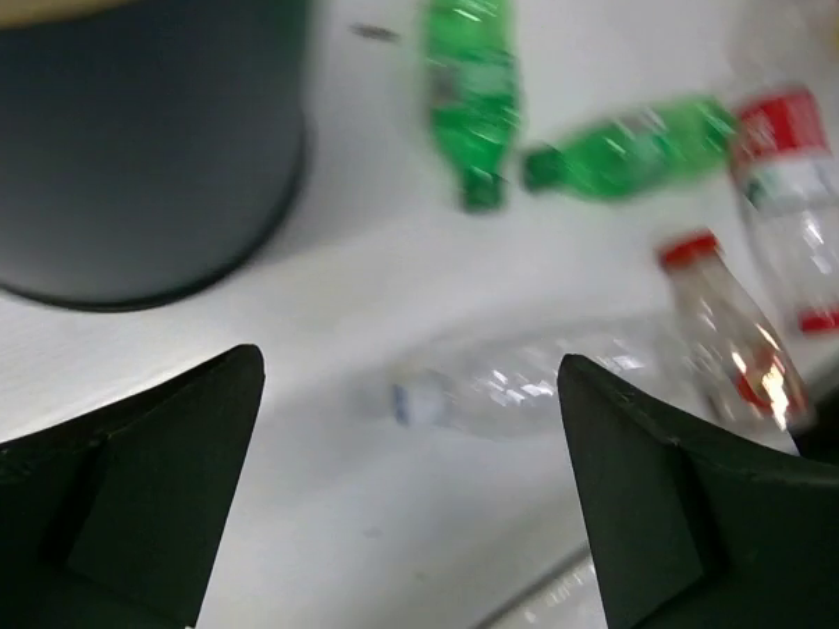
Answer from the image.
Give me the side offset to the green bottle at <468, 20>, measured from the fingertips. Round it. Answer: 3 centimetres right
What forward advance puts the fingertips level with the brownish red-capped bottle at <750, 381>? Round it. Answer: About 12 centimetres
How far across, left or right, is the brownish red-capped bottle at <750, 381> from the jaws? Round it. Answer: 23 centimetres right
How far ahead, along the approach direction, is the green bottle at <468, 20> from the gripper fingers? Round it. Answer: About 28 centimetres
